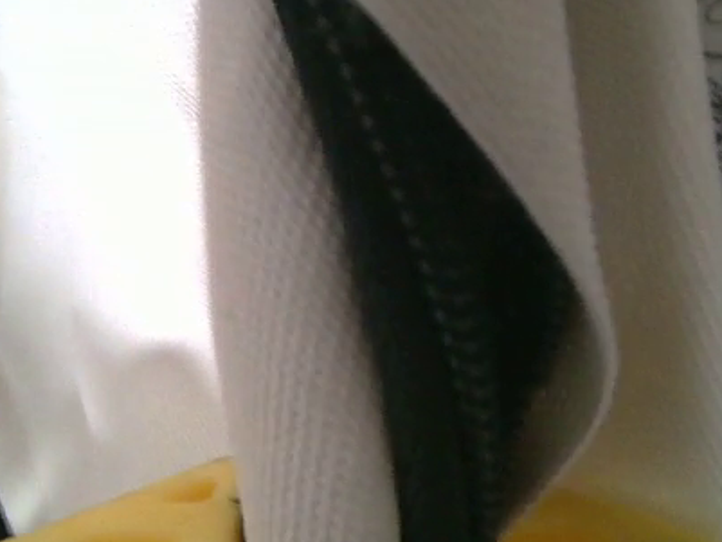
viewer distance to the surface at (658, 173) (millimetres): 70
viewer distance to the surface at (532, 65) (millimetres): 57
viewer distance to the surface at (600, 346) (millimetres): 65
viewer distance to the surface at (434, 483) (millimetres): 58
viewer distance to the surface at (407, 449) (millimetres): 58
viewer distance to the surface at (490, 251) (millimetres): 62
